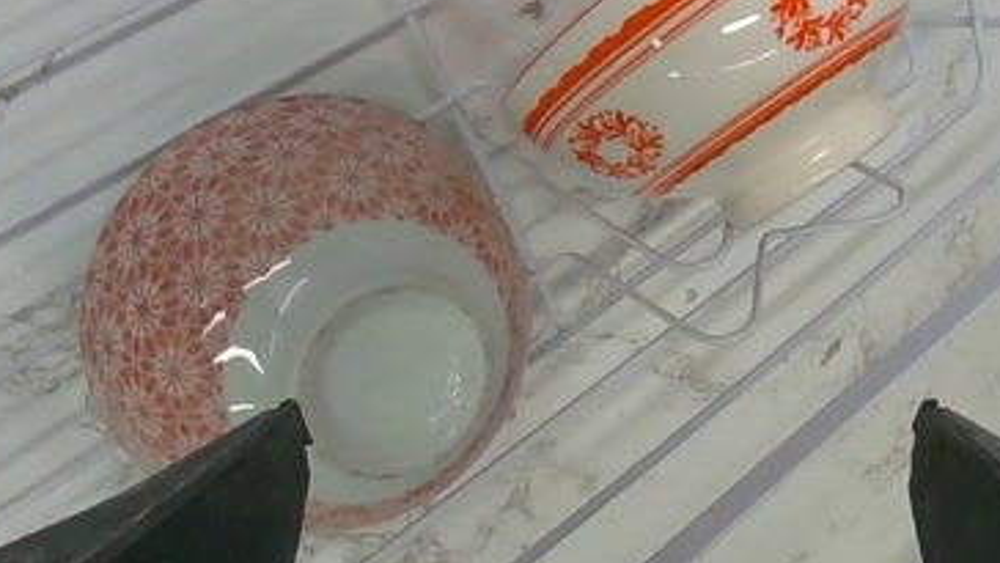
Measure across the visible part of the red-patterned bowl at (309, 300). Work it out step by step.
Physical span ≈ 10.5 cm
Edge pixels: (103, 230), (521, 375)
Span in the image = sqrt((521 - 103)^2 + (375 - 230)^2) = 442 px
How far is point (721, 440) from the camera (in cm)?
41.5
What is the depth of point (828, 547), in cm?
46.5
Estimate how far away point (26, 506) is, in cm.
27.9
